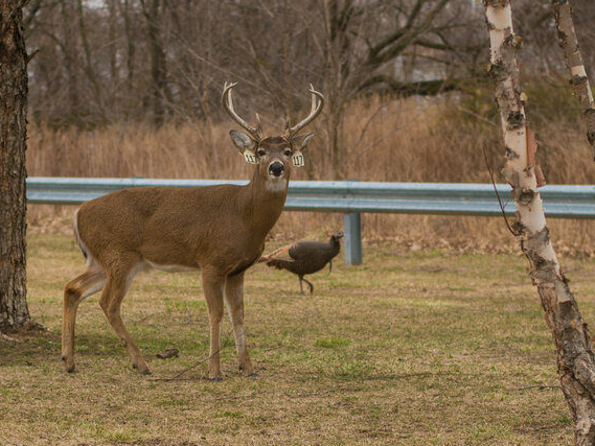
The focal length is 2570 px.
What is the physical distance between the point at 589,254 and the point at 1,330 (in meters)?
11.3

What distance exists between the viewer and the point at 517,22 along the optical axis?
49.5m

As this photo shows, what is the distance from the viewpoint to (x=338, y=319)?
21.2m

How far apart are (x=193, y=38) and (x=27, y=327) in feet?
108

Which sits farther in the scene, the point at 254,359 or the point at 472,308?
the point at 472,308

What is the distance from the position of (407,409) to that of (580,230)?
15910 mm

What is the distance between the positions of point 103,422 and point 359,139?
23999 millimetres

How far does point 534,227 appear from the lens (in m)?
10.5

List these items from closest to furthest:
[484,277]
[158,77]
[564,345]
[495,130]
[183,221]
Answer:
[564,345]
[183,221]
[484,277]
[495,130]
[158,77]

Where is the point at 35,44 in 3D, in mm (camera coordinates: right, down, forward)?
(-6486, -4420, 63457)

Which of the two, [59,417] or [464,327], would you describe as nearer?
[59,417]

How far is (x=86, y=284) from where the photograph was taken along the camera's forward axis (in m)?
17.6

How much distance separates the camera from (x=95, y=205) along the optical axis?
17.4 meters

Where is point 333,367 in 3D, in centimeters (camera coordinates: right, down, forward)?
(23, 94, 1676)

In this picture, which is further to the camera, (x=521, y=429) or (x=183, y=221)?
(x=183, y=221)

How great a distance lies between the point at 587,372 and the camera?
34.4 ft

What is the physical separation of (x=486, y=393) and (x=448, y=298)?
347 inches

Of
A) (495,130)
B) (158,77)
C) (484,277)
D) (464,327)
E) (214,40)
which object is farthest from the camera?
(158,77)

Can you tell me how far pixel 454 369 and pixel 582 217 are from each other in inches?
397

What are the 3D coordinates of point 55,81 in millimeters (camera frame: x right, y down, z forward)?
(-5884, -3440, 62559)

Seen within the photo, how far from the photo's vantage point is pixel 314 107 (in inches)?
704

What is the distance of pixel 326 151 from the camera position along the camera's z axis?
1462 inches

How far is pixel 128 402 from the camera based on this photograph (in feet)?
48.2
